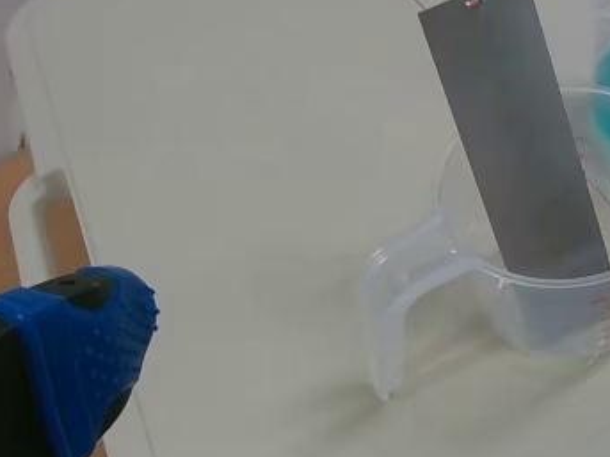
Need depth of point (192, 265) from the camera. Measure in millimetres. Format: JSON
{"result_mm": 382}
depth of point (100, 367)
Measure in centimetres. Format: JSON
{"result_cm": 10.2}
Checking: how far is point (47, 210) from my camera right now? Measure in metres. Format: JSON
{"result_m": 0.457}
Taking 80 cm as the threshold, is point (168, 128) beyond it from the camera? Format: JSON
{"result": false}
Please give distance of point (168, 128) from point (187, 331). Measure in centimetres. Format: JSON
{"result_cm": 15.6}
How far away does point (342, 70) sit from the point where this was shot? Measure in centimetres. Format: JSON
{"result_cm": 45.4}
